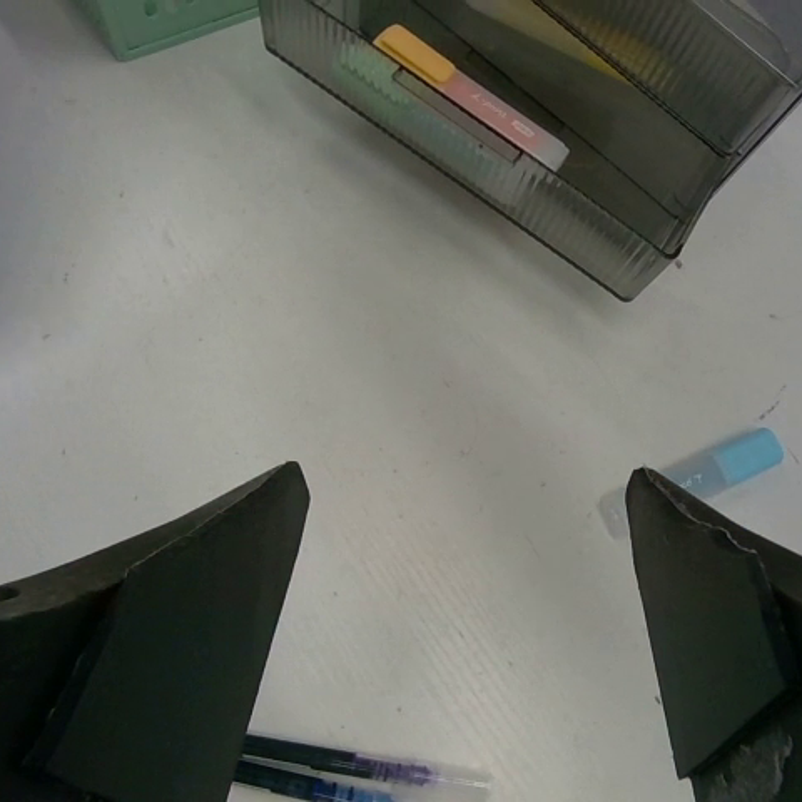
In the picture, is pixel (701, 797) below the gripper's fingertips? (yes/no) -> yes
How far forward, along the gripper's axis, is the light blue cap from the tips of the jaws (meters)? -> 0.142
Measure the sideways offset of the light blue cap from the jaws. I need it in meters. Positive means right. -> 0.158
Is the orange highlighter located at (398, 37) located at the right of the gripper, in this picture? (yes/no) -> no
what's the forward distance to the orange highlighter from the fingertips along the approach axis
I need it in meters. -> 0.282
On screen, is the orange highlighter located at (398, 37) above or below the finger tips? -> above
